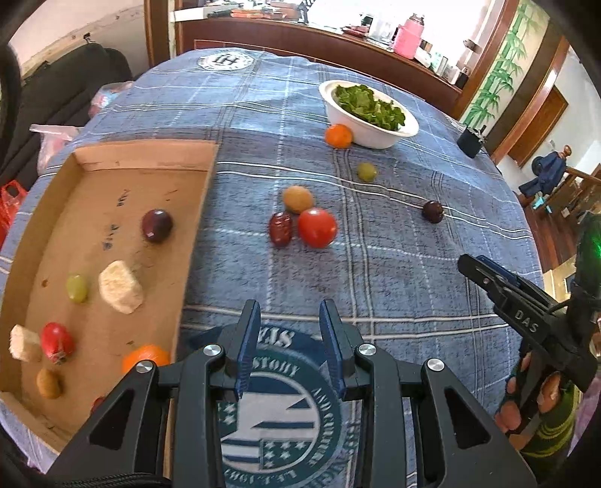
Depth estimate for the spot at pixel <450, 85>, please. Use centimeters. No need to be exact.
48 cm
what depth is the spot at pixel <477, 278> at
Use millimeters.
145 mm
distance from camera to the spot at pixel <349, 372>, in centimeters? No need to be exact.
7 cm
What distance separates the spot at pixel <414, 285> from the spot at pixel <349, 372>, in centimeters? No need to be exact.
16 cm
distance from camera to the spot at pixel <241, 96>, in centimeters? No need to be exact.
31 cm
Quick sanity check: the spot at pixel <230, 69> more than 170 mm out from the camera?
yes
